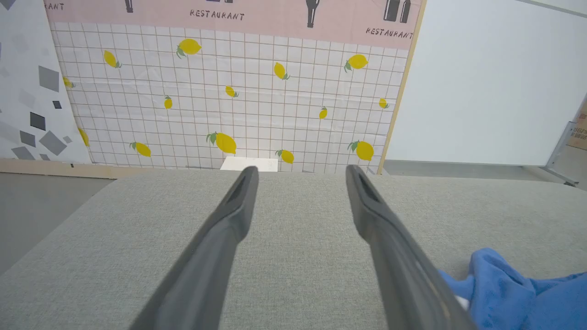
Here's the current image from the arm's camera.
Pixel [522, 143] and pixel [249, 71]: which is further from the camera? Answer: It would be pixel [522, 143].
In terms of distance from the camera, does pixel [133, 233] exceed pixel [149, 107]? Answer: no
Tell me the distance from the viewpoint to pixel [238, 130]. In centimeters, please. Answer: It's about 87.3 centimetres away.
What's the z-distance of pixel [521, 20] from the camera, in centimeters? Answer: It's about 89.7 centimetres away.
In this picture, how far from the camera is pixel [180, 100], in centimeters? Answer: I'd say 81.1 centimetres.
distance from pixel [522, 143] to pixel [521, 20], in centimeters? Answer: approx 62.4 centimetres
